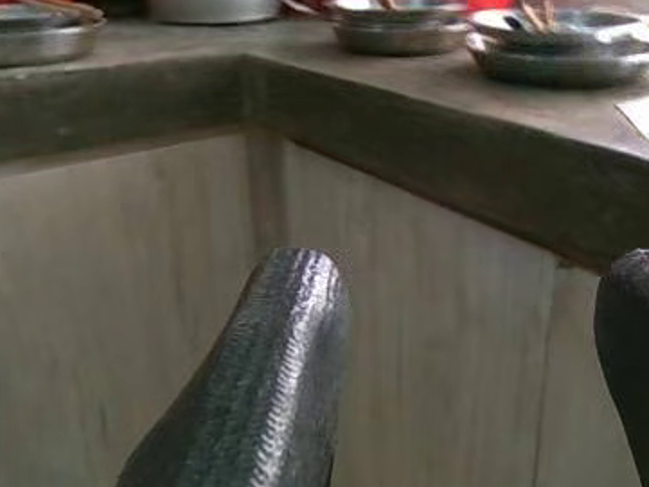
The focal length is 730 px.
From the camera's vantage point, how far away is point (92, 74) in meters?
0.703

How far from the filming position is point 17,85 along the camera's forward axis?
2.204 feet

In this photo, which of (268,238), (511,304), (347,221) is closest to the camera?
(511,304)

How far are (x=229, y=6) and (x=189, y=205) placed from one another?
325 mm

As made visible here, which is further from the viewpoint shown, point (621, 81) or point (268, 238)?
point (268, 238)

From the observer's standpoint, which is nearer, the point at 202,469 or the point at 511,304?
the point at 202,469

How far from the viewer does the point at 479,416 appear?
0.632 m

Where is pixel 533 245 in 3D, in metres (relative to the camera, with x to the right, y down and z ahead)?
(0.151, 0.001, 0.516)

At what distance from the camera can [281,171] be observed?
2.669 feet

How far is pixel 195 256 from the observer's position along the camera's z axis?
0.829 meters

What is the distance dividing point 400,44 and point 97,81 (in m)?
0.296

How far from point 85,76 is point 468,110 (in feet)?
1.232

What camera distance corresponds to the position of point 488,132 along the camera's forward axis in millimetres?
500

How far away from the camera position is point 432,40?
746mm

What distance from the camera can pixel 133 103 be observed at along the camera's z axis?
2.406 ft

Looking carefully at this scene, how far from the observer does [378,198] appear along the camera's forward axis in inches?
26.36

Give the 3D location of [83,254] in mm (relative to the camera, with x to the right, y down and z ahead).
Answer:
(-237, 10, 758)

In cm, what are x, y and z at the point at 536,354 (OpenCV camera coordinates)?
(16.2, 8.5, 54.7)

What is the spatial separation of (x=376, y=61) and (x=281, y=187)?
188 millimetres

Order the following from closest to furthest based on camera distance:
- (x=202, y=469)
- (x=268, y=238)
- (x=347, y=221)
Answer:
(x=202, y=469)
(x=347, y=221)
(x=268, y=238)

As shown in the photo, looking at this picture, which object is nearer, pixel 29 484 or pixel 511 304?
pixel 511 304

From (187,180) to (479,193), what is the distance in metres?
0.370

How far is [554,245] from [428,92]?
0.569ft
